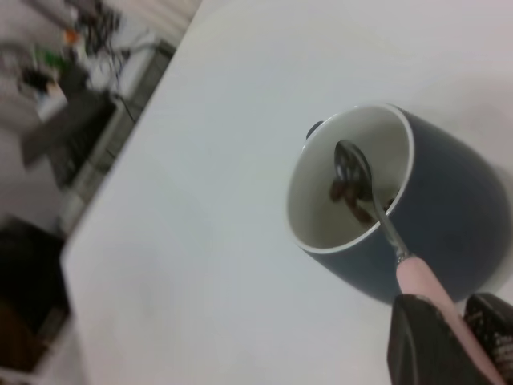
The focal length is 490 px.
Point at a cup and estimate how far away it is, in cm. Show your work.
Pixel: (447, 210)
Endpoints: (352, 284), (442, 132)
Apparent span = √((442 - 352)² + (284 - 132)²) = 177 px
True span ≈ 8.3 cm
Distance from the camera = focal length × true span / apparent span = 490 × 8.3 / 177 = 23.0 cm
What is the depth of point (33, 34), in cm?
255.6
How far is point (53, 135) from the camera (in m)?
1.257
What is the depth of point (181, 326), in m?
0.445
